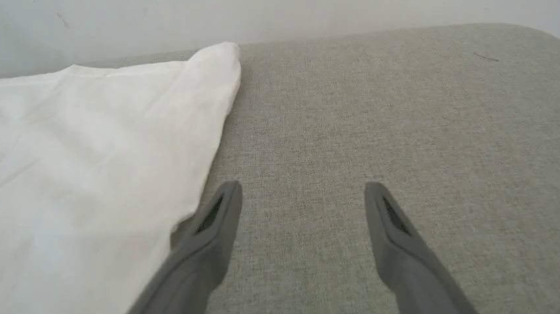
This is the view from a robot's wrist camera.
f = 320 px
Query: Looking at this photo, is the spot at [527, 218] or the white cloth at [50, 163] farther from where the picture was taken?
Result: the white cloth at [50, 163]
Query: Of the spot at [327, 84] and the spot at [257, 235], which is a longer way from the camera?
Result: the spot at [327, 84]
Query: Give me the range from the camera to the spot at [487, 204].
Result: about 15.8 cm
Query: Along the viewing direction, how far away is the spot at [34, 69]?
Result: about 47.7 cm
Query: In this picture, how far from the camera is the spot at [347, 173]?
Result: about 17.8 cm
Query: how far away is the spot at [70, 144] from the camera in this shot
Result: about 21.0 cm
